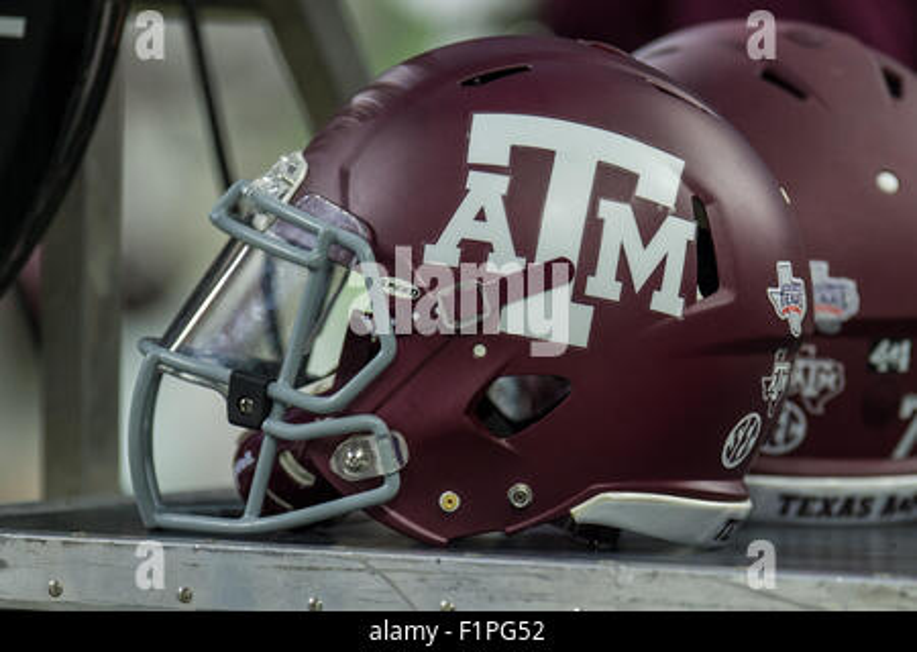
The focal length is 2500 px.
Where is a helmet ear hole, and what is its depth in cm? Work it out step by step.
Location: (520, 402)
Edge pixels: (477, 418), (569, 384)
Span in the image = sqrt((569 - 477)**2 + (418 - 384)**2) = 98 px
Real span ~ 5.0 cm
Depth = focal length * real span / span in the image = 2500 * 5.0 / 98 = 127.6 cm
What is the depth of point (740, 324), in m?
1.24
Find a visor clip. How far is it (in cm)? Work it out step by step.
Location: (247, 400)
Edge pixels: (247, 373), (249, 426)
Span in the image = sqrt((249 - 247)**2 + (426 - 373)**2) = 53 px
Real span ~ 2.6 cm
Depth = focal length * real span / span in the image = 2500 * 2.6 / 53 = 122.6 cm
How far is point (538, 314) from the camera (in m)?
1.22
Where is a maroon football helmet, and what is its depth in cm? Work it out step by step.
Location: (516, 343)
Edge pixels: (137, 386), (797, 245)
Span in the image = sqrt((797 - 137)**2 + (386 - 245)**2) = 675 px
Real span ~ 33.2 cm
Depth = focal length * real span / span in the image = 2500 * 33.2 / 675 = 123.0 cm
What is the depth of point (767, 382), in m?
1.26
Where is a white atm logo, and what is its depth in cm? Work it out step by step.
Location: (573, 210)
Edge pixels: (467, 161), (685, 253)
Span in the image = sqrt((685 - 467)**2 + (253 - 161)**2) = 237 px
Real span ~ 11.6 cm
Depth = focal length * real span / span in the image = 2500 * 11.6 / 237 = 122.4 cm
